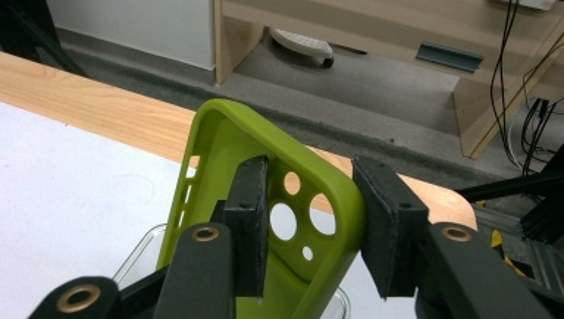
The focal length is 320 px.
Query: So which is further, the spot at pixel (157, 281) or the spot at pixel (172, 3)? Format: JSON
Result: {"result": "spot at pixel (172, 3)"}
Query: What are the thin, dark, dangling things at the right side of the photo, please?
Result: They are black cables hanging down by the desk.
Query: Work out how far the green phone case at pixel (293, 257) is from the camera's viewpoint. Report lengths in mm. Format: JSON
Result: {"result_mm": 116}
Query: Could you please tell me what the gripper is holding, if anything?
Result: The gripper is holding a green phone case by its edge.
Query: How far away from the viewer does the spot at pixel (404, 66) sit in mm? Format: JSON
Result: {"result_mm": 1919}
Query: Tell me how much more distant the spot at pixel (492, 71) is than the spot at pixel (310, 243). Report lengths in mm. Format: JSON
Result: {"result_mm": 1003}
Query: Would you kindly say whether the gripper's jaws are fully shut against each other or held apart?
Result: Held apart
